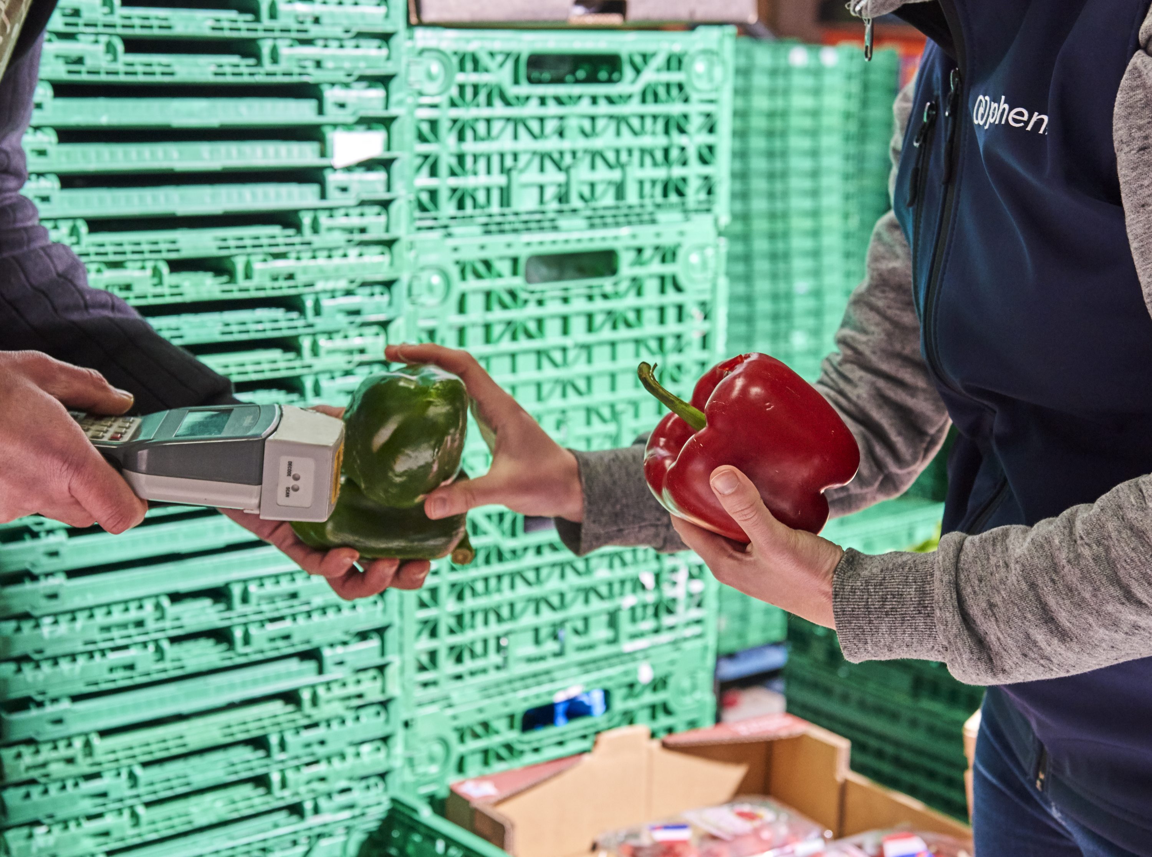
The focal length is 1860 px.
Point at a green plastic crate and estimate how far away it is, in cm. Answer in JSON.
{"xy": [205, 153], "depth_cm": 220.1}
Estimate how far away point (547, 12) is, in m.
2.505
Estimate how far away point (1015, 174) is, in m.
1.658
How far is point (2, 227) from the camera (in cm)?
195.9
